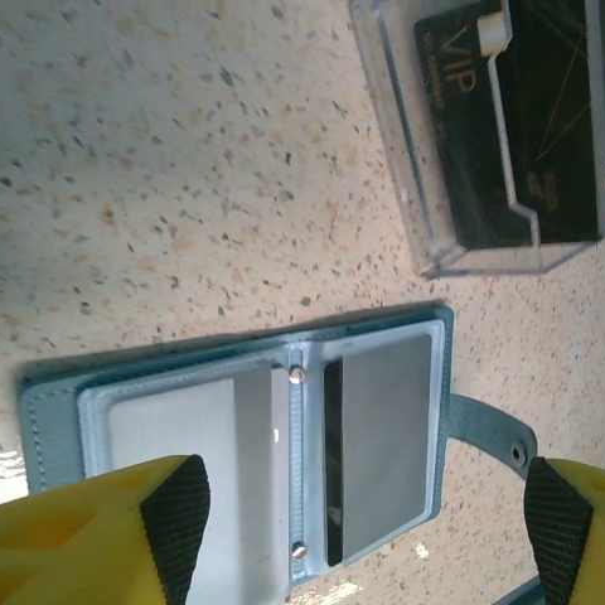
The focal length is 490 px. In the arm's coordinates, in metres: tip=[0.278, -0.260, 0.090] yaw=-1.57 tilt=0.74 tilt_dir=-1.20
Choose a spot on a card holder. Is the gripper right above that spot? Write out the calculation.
Card holder: pixel (247, 429)
Spot straight below the gripper: (212, 375)
Offset right in the picture: about 0.009 m
Offset up in the picture: about -0.020 m
Picture right, in the arm's axes = (cos(yaw), sin(yaw)) = (cos(-1.57), sin(-1.57)) = (0.001, -1.000)
Picture up, in the arm's axes = (-sin(yaw), cos(yaw)) = (1.000, 0.001)
Move = offset right * picture right + offset up * picture up = 0.009 * (0.001, -1.000) + (-0.020) * (1.000, 0.001) = (-0.020, -0.009) m
New position = tip + move = (0.278, -0.260) + (-0.020, -0.009) = (0.258, -0.269) m
Length of the move = sqrt((-0.020)^2 + (-0.009)^2) = 0.022 m
Lined up (within 0.02 m)? 0.022 >= 0.02, so no
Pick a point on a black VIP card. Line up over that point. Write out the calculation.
Black VIP card: pixel (512, 139)
Spot straight below the gripper: (212, 375)
Offset right in the picture: about 0.098 m
Offset up in the picture: about 0.070 m
Picture right, in the arm's axes = (cos(yaw), sin(yaw)) = (cos(-1.57), sin(-1.57)) = (0.001, -1.000)
Picture up, in the arm's axes = (-sin(yaw), cos(yaw)) = (1.000, 0.001)
Move = offset right * picture right + offset up * picture up = 0.098 * (0.001, -1.000) + 0.070 * (1.000, 0.001) = (0.070, -0.098) m
New position = tip + move = (0.278, -0.260) + (0.070, -0.098) = (0.348, -0.358) m
Length of the move = sqrt(0.070^2 + (-0.098)^2) = 0.120 m
Already lined up (within 0.02 m)? 0.120 >= 0.02, so no
